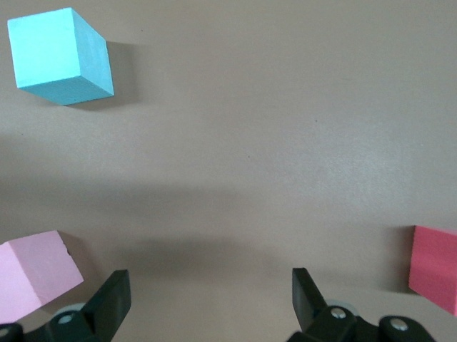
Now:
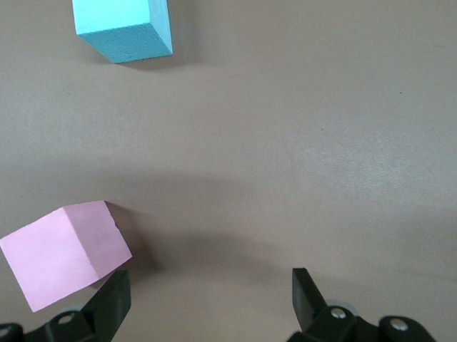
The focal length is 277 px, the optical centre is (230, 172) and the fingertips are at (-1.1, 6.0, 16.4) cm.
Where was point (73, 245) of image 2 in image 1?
[17, 275]
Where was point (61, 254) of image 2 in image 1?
[6, 284]
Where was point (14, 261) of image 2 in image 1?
out of view
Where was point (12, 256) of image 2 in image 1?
out of view
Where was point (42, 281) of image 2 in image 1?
out of view
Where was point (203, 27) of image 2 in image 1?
[140, 70]
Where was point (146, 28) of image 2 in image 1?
[78, 79]
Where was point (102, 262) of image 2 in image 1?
[47, 289]
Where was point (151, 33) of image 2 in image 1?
[85, 83]
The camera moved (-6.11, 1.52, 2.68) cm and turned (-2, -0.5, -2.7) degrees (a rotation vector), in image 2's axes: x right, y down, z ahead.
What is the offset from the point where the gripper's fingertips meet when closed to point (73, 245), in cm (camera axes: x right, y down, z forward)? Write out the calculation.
Match in image 1: (17, 275)
Lens distortion: small
Without the rotation = (17, 275) rotated by (2, 0.5, 2.7) degrees = (19, 254)
Parallax in x = 19 - 73 = -54 px
Pixels from centre = 19 - 230 = -211 px
Depth = (focal length × move right - pixels from centre × move ahead) / parallax = (277 × (-6.11) - (-211) × 2.68) / (-54) = (-1692.47 - (-565.48)) / (-54) = -1126.99 / (-54) = 20.9 cm
Right of the camera ≈ -12.0 cm
Down from the camera ≈ 5.6 cm
From the fingertips = (right, down, depth) - fingertips = (-12.0, 5.6, 20.9) - (-1.1, 6.0, 16.4) = (-10.9, -0.4, 4.5) cm
Would closing now pinch that exact spot? no
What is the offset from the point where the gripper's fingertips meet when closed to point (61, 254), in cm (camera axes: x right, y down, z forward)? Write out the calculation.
Match in image 1: (6, 284)
Lens distortion: small
Without the rotation = (6, 284) rotated by (2, 0.5, 2.7) degrees = (8, 262)
Parallax in x = 8 - 61 = -53 px
Pixels from centre = 8 - 230 = -222 px
Depth = (focal length × move right - pixels from centre × move ahead) / parallax = (277 × (-6.11) - (-222) × 2.68) / (-53) = (-1692.47 - (-594.96)) / (-53) = -1097.51 / (-53) = 20.7 cm
Right of the camera = (x - centre x) × depth / focal length = (61 - 230) × 20.7 / 277 = -12.6 cm
Down from the camera = (y - centre y) × depth / focal length = (254 - 172) × 20.7 / 277 = 6.1 cm
From the fingertips = (right, down, depth) - fingertips = (-12.6, 6.1, 20.7) - (-1.1, 6.0, 16.4) = (-11.5, 0.1, 4.3) cm
Would closing now pinch that exact spot? no
